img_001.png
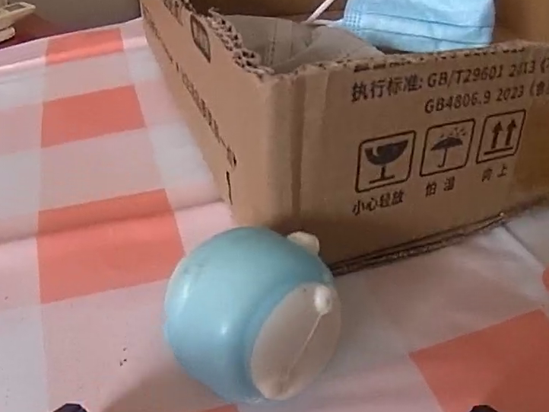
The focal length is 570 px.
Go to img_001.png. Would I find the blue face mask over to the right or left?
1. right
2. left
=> 1
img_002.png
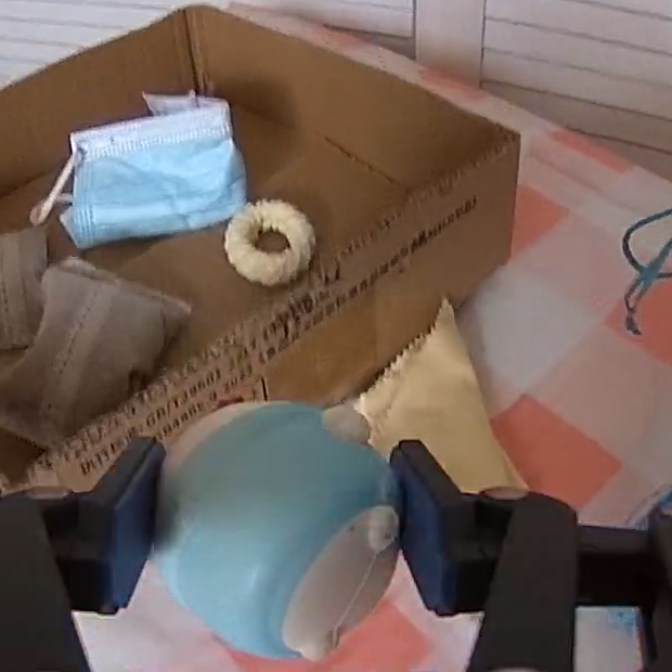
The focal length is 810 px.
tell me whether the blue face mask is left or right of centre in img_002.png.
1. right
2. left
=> 2
